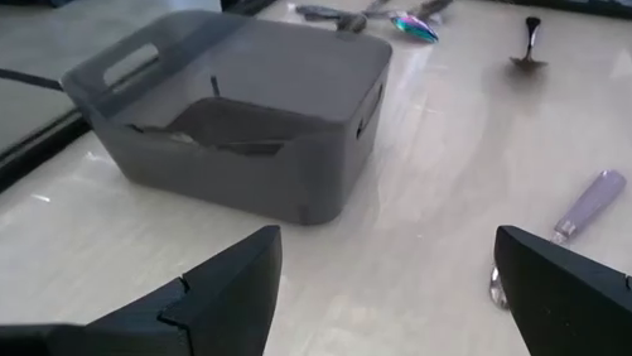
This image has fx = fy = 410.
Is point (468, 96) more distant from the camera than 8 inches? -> Yes.
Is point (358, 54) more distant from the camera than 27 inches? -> No.
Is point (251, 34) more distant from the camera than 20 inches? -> No.
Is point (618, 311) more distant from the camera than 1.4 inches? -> Yes.
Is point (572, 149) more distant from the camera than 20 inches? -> No.
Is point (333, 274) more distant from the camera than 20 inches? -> No.
